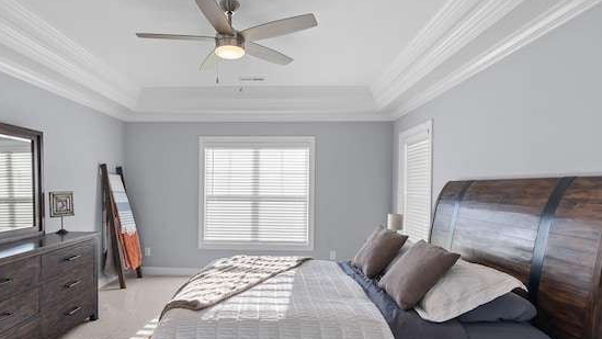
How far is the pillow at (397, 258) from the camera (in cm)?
261.7
